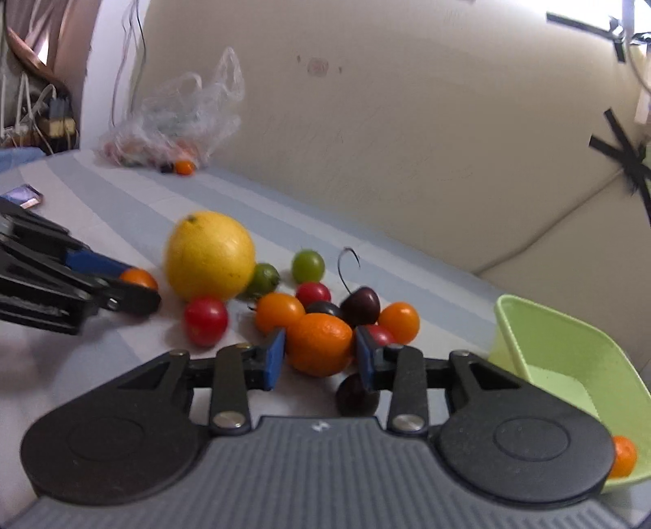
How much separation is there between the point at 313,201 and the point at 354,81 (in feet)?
0.668

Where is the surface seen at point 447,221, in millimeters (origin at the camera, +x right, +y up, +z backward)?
(185, 56, -402)

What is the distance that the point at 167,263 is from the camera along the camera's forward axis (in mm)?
184

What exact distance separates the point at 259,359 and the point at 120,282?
0.347 ft

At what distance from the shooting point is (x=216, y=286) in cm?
17.8

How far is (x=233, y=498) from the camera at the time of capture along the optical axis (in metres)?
0.037

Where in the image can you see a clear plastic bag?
(179, 126)

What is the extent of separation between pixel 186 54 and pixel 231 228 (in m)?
0.565

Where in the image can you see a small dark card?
(24, 195)

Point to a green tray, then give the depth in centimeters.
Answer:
[569,354], 20.7 centimeters

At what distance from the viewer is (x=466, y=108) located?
33.2 centimetres

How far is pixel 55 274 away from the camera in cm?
10.7

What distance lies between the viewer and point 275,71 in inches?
17.06

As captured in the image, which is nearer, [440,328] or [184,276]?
[184,276]

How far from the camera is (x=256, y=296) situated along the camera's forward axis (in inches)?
8.83

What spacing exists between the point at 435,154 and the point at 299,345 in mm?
343

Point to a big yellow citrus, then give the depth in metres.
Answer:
[209, 261], 0.174 metres

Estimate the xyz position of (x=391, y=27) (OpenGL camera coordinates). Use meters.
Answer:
(0.106, 0.334, -0.329)

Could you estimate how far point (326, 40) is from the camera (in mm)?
378

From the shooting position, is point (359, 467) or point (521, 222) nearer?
point (359, 467)

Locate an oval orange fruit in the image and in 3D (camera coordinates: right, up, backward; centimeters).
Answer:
(319, 344), at (0.1, -3.9, -14.1)

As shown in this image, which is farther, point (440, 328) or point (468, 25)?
point (468, 25)
